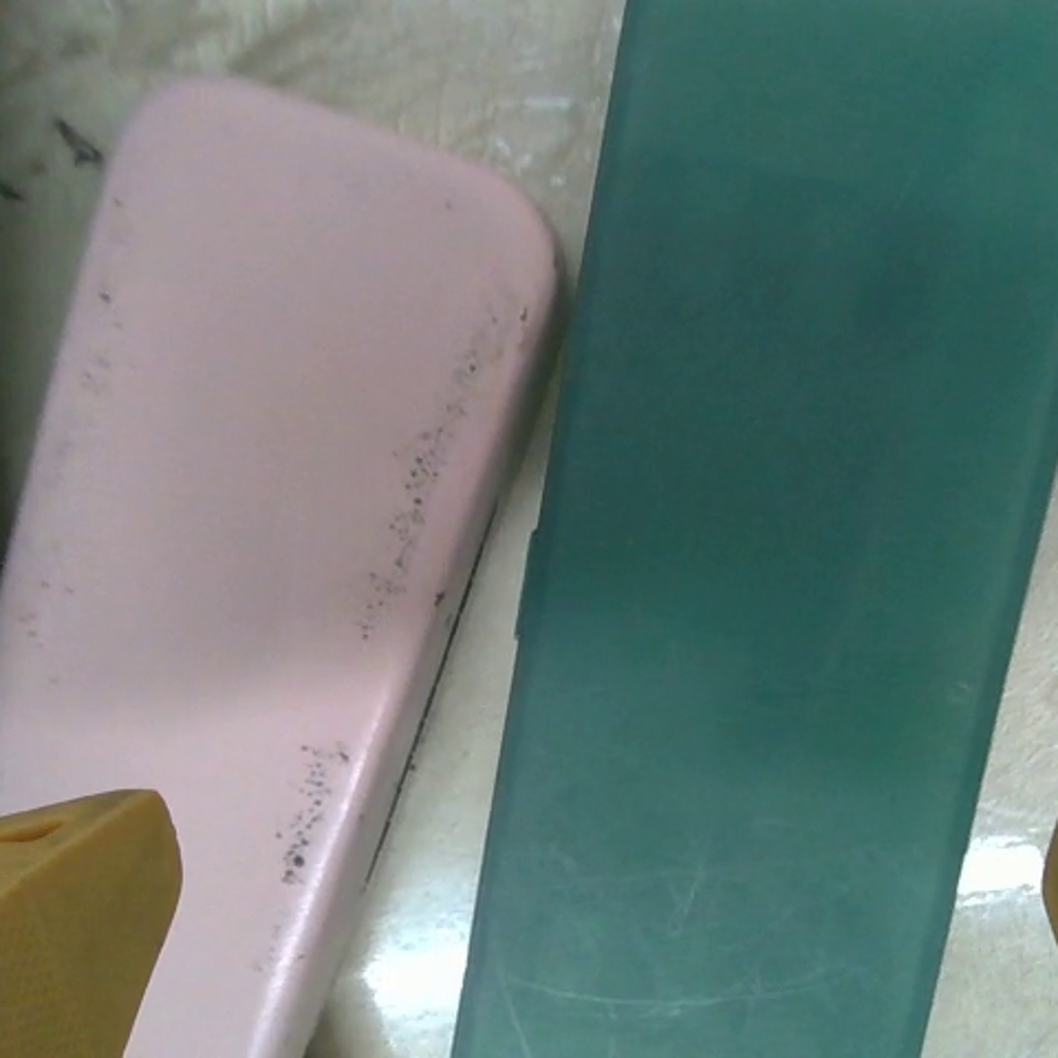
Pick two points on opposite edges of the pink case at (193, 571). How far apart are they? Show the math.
Real size ≈ 7.0 cm
Opposite edges: (15, 518), (445, 648)
Size in the image = √((445 - 15)² + (648 - 518)²) = 449 px
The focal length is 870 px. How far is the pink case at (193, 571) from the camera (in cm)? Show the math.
Distance from the camera = focal length × real size / size in the image = 870 × 7.0 / 449 = 13.6 cm
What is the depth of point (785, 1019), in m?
0.13
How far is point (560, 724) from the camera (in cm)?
12.7
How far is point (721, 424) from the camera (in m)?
0.12
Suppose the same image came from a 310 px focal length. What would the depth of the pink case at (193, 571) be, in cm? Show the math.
Distance from the camera = focal length × real size / size in the image = 310 × 7.0 / 449 = 4.8 cm
